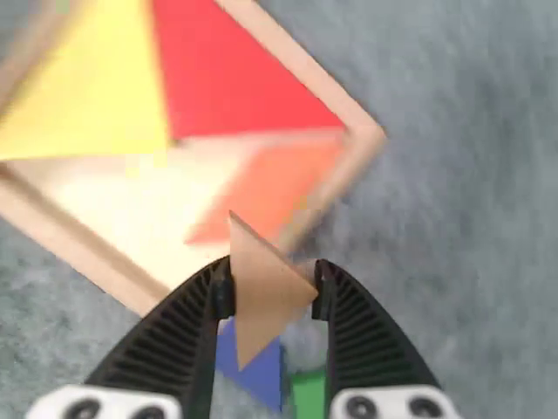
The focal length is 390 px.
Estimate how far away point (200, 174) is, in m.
0.160
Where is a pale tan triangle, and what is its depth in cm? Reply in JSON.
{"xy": [261, 301], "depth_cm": 12.2}
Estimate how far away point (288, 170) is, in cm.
15.9
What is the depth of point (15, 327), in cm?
16.5
